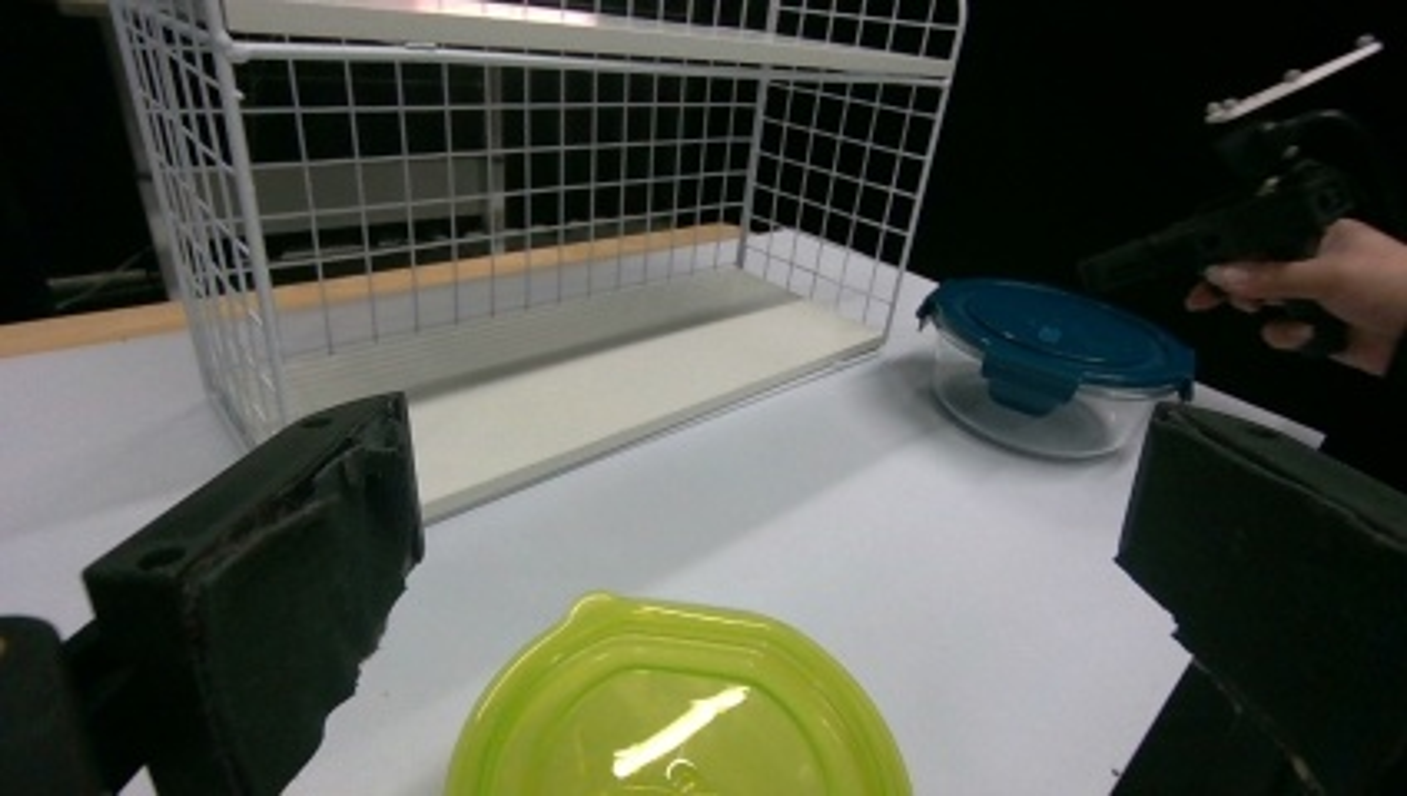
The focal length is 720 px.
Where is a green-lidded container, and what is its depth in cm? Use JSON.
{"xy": [665, 698], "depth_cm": 18.7}
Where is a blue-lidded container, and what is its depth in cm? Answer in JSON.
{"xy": [1056, 373], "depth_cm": 40.1}
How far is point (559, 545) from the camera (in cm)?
31.3
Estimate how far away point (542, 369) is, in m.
0.422
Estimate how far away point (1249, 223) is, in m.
0.406
